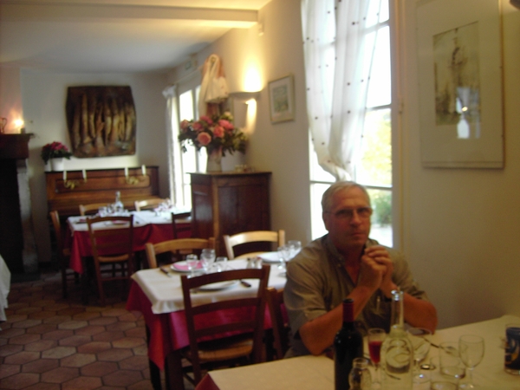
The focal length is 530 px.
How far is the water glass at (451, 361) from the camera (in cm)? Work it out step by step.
Edges: (453, 342), (454, 378)
Real size ≈ 11.0 cm
Size in the image = √((454 − 453)² + (378 − 342)²) = 36 px
Depth = focal length × real size / size in the image = 530 × 11.0 / 36 = 161.9 cm
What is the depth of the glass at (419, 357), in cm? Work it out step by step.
Edges: (417, 328), (422, 382)
Real size ≈ 16.7 cm
Size in the image = √((422 − 417)² + (382 − 328)²) = 54 px
Depth = focal length × real size / size in the image = 530 × 16.7 / 54 = 163.9 cm
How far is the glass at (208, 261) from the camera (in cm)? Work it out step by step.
Edges: (208, 248), (208, 272)
Real size ≈ 13.7 cm
Size in the image = 272 − 248 = 24 px
Depth = focal length × real size / size in the image = 530 × 13.7 / 24 = 302.5 cm
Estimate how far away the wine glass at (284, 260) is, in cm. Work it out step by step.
Edges: (283, 245), (285, 272)
Real size ≈ 15.9 cm
Size in the image = √((285 − 283)² + (272 − 245)²) = 27 px
Depth = focal length × real size / size in the image = 530 × 15.9 / 27 = 312.1 cm
